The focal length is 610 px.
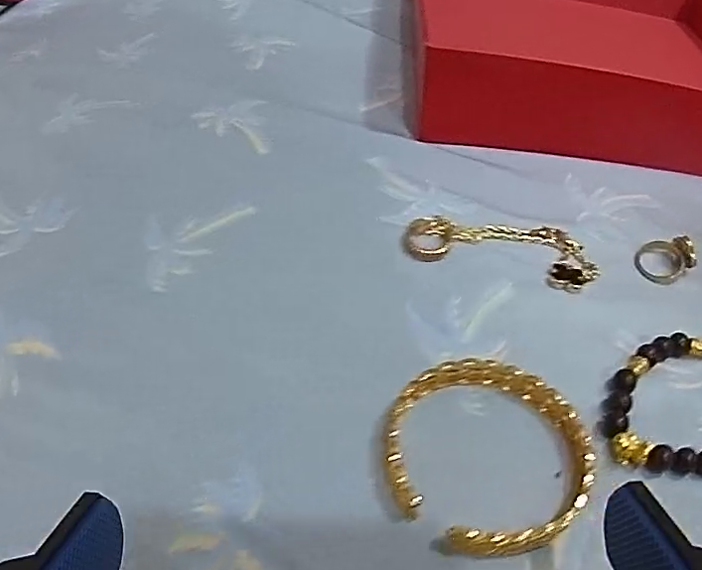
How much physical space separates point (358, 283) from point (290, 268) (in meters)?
0.025

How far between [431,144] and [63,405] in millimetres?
191

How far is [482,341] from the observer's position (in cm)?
19.1

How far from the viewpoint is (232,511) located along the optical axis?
147 millimetres

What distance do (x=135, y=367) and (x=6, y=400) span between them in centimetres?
4.4

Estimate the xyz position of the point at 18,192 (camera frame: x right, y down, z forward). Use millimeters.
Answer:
(-150, -43, 245)

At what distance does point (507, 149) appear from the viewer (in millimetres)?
275

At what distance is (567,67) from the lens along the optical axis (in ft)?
0.791

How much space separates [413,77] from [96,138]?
17.1cm

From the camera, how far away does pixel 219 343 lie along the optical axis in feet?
0.615

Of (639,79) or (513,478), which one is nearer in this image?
(513,478)

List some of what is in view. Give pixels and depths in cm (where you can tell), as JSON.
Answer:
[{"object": "gold bangle", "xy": [488, 456]}, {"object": "dark bead bracelet", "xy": [696, 406]}, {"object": "empty red box", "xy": [607, 128], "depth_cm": 26.0}]

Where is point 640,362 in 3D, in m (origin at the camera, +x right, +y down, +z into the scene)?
(0.093, 0.024, 0.179)

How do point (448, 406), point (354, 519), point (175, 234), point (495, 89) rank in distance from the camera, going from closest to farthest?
point (354, 519), point (448, 406), point (175, 234), point (495, 89)

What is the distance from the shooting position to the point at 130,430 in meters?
0.163

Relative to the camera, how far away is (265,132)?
27.9 cm

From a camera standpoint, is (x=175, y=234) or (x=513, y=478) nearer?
(x=513, y=478)

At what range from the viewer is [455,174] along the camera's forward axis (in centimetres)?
25.7
